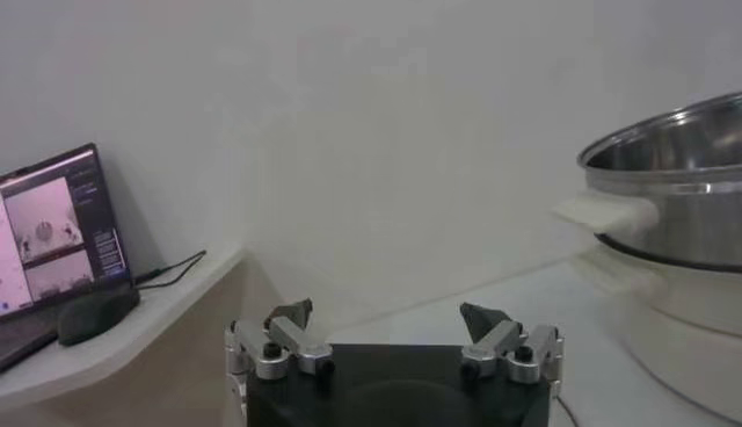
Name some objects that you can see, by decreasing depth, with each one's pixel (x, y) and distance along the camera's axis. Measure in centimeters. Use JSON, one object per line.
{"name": "black laptop", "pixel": [60, 241], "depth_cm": 63.2}
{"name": "black computer mouse", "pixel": [84, 318], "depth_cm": 44.2}
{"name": "white electric cooker", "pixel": [662, 200], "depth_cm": 27.2}
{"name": "metal steamer pot", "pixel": [667, 188], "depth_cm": 26.7}

